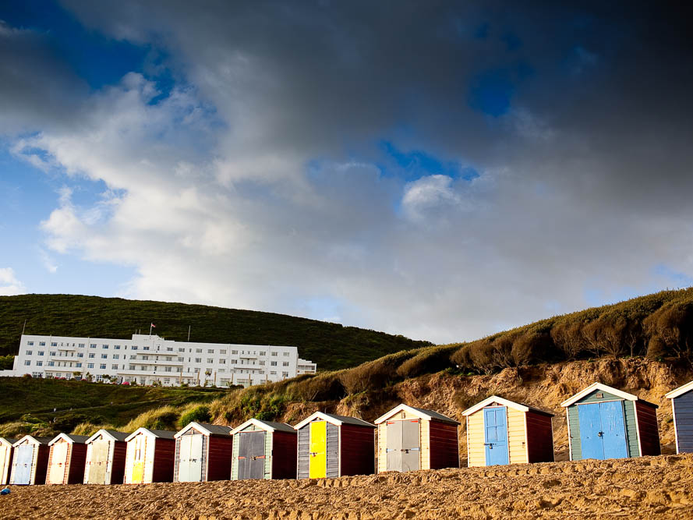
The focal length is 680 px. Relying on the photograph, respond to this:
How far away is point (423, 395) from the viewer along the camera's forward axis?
107ft

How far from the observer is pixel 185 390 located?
67.2 metres

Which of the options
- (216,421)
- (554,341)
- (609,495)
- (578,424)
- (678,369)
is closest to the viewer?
(609,495)

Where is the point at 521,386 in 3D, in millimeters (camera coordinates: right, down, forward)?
(7657, 5516, 29590)

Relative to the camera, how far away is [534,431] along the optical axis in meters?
20.9

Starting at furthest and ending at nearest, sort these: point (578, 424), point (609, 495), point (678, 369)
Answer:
1. point (678, 369)
2. point (578, 424)
3. point (609, 495)

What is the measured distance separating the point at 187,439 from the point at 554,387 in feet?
49.9

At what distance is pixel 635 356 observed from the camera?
1087 inches

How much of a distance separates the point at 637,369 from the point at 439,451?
9.70m

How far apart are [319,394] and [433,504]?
21843 millimetres

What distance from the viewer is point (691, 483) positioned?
1292 centimetres

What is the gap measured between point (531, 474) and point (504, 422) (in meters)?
4.21

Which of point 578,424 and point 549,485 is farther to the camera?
point 578,424

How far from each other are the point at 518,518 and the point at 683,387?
8022 millimetres

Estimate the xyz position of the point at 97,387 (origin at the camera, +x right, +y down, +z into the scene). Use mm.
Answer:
(-24380, 12470, 66837)

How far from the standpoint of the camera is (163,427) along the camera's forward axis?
40.0 metres

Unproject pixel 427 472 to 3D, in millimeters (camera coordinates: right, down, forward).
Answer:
(2367, 6191, 19807)

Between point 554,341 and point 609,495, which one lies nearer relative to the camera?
point 609,495

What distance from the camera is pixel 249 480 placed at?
23.6m

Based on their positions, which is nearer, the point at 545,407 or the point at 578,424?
the point at 578,424

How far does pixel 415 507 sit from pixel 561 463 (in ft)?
15.4

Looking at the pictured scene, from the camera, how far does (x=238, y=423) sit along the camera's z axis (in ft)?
122

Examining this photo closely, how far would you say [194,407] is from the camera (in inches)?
1627
